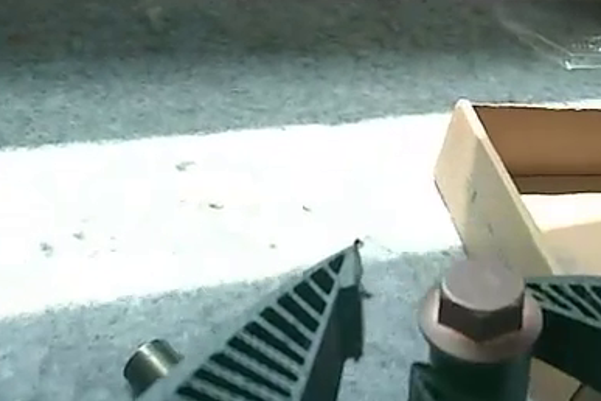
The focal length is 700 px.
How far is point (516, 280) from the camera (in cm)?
12.0
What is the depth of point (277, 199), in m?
0.338
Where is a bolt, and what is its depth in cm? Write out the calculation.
Pixel: (480, 292)
Edges: (440, 299), (523, 304)
Apparent size = sqrt((523 - 440)^2 + (304 - 299)^2) = 83 px
Physical size: about 1.4 cm
Depth = focal length * physical size / apparent size = 700 * 1.4 / 83 = 11.8 cm
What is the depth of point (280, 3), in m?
0.495
